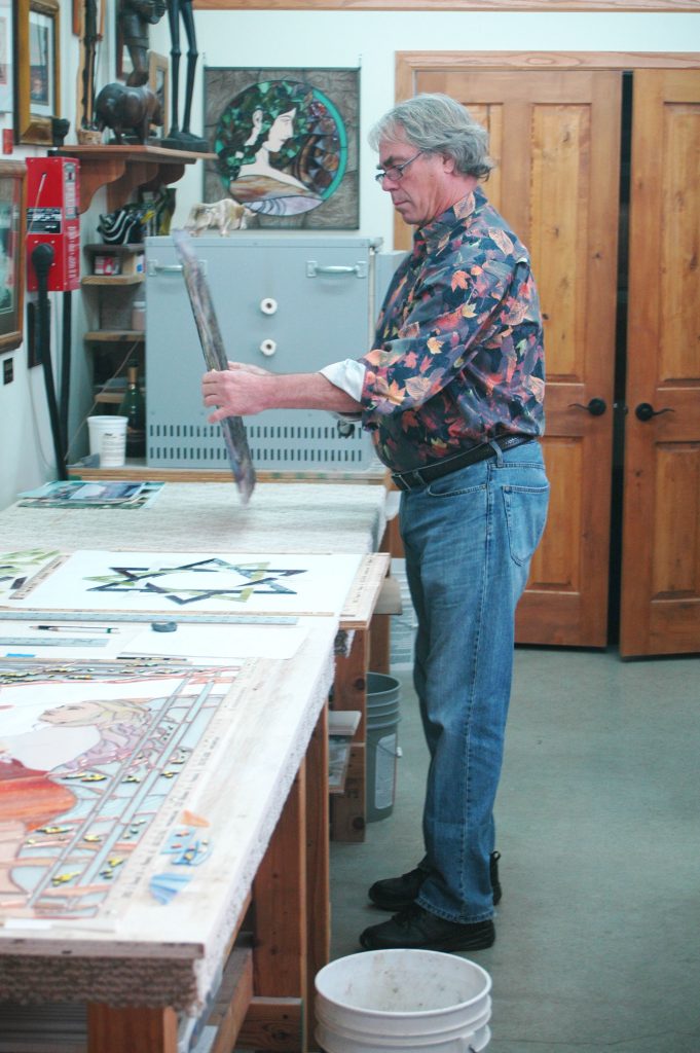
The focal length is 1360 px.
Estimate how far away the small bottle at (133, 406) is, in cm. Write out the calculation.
Edges: (131, 365), (134, 458)
Physical size ≈ 27.0 cm
Apparent size = √((134 - 131)² + (458 - 365)²) = 93 px
Distance = focal length × physical size / apparent size = 1360 × 27.0 / 93 = 394.8 cm
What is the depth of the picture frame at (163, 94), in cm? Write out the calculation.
Edges: (158, 53), (161, 135)
Physical size ≈ 29.5 cm
Apparent size = √((161 - 158)² + (135 - 53)²) = 82 px
Distance = focal length × physical size / apparent size = 1360 × 29.5 / 82 = 489.3 cm
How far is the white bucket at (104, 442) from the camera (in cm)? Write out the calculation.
Edges: (107, 415), (107, 468)
Physical size ≈ 14.7 cm
Apparent size = 468 - 415 = 53 px
Distance = focal length × physical size / apparent size = 1360 × 14.7 / 53 = 377.2 cm
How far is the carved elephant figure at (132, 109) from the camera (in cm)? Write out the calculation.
Edges: (95, 112), (160, 112)
Physical size ≈ 18.9 cm
Apparent size = 160 - 95 = 65 px
Distance = focal length × physical size / apparent size = 1360 × 18.9 / 65 = 395.4 cm
